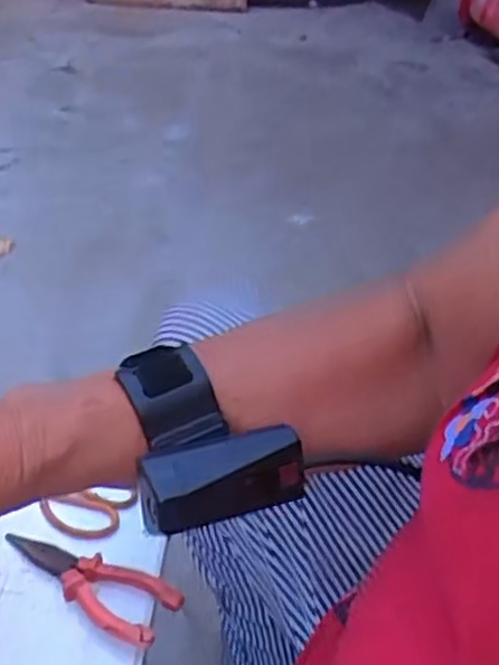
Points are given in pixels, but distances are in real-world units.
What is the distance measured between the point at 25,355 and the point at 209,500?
110.1 centimetres

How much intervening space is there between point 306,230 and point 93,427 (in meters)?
1.40

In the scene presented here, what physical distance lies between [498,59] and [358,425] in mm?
2665

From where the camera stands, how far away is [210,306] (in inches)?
61.96

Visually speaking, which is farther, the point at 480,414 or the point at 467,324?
the point at 467,324

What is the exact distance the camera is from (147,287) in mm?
1527

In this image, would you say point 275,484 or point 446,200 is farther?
point 446,200

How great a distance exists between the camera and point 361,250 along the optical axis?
1759 millimetres

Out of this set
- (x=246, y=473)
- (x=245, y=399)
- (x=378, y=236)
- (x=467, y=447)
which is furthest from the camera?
(x=378, y=236)

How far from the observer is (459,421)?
0.29 m

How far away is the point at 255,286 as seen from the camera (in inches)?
63.69

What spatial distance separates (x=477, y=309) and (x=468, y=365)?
27 millimetres

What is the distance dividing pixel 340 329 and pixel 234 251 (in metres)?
1.28

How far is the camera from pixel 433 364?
0.37m

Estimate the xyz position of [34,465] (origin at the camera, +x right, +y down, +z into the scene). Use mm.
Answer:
(-88, 54, 317)

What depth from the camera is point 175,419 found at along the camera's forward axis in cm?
34.1

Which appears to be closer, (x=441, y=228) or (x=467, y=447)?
(x=467, y=447)

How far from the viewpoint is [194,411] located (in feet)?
1.13

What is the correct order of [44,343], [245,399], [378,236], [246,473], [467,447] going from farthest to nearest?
1. [378,236]
2. [44,343]
3. [245,399]
4. [246,473]
5. [467,447]

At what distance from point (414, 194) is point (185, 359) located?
1.68m

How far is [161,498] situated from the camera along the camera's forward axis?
30.0 cm

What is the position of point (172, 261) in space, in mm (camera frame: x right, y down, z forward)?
(-156, -144, 1608)

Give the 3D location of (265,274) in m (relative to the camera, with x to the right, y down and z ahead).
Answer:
(0.033, -0.118, 1.626)
